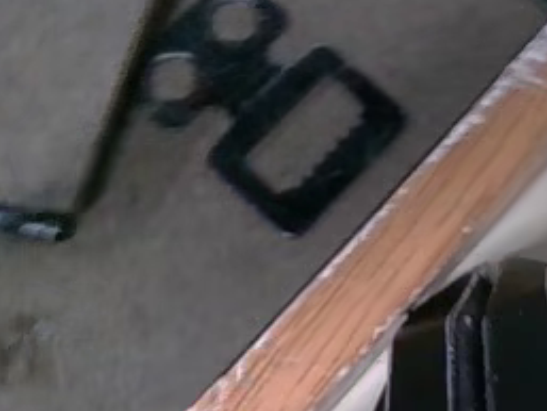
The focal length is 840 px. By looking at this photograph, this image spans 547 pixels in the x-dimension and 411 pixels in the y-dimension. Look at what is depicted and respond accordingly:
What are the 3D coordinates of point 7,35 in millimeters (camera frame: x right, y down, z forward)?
(-32, -21, 110)

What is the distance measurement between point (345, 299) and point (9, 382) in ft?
0.13

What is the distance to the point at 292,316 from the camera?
0.312 feet

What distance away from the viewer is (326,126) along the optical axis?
0.10 meters

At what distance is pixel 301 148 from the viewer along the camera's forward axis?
0.10 m

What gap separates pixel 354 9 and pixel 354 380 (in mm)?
45

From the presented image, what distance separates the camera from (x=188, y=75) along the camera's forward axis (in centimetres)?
10.6

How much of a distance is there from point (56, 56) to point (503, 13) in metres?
0.06

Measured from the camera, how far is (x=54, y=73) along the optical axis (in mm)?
108

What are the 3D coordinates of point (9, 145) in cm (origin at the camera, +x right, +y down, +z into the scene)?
(-3.1, -0.7, 10.7)

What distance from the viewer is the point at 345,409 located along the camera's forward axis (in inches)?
3.75

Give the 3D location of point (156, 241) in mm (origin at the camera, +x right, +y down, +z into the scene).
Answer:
(-13, 4, 101)

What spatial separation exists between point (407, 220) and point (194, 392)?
3.1 cm

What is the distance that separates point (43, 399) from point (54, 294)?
0.039 ft

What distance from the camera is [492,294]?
8.2cm

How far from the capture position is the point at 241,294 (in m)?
0.10

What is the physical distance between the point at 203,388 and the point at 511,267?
0.04 meters

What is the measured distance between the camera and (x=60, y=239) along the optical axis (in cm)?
10.3
